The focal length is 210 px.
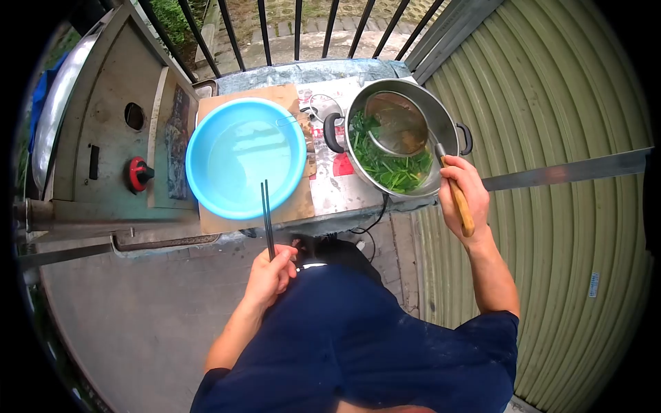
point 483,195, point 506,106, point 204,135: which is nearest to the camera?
point 483,195

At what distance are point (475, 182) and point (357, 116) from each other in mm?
404

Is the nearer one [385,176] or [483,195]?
[483,195]

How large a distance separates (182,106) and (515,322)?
1007 millimetres

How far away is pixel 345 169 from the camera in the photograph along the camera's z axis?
68.6 centimetres

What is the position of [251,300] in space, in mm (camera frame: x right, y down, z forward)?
(-157, 181, 336)

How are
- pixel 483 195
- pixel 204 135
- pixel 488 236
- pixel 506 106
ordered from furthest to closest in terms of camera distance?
pixel 506 106 → pixel 204 135 → pixel 488 236 → pixel 483 195

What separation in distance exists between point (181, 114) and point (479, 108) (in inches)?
44.76

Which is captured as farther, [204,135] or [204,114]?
[204,114]

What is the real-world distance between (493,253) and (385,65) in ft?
2.63

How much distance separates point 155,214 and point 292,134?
0.42 metres

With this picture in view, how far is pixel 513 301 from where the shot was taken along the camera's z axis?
0.28 metres

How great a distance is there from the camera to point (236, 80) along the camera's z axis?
649 millimetres

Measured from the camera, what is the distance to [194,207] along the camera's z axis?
1.789 ft

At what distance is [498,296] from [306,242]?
4.093ft

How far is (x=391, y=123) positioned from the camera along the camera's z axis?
0.60 metres

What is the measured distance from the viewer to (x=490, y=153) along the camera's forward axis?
28.50 inches

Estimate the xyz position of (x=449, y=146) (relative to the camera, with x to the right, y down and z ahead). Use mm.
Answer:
(333, -165, 547)

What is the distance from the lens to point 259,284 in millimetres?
348

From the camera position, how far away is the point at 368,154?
57.8 cm

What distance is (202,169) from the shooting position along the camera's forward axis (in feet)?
1.76

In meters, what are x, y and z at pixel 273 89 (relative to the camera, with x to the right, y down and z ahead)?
(-0.224, -0.394, 0.642)

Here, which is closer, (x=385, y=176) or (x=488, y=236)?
(x=488, y=236)
